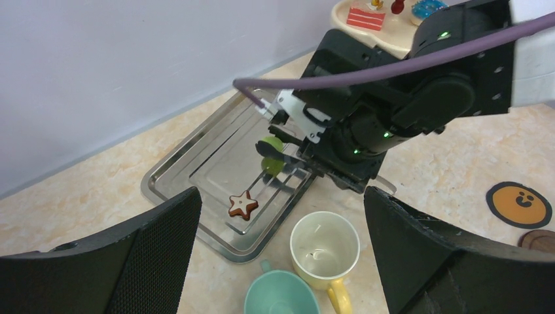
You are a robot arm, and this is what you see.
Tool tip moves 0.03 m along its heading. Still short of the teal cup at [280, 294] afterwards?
No.
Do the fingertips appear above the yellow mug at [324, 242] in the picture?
Yes.
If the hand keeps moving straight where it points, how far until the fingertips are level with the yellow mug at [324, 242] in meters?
0.080 m ahead.
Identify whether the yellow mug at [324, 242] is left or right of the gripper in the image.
It's right for the yellow mug at [324, 242].
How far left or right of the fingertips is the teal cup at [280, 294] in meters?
From here, 0.002 m to the left.
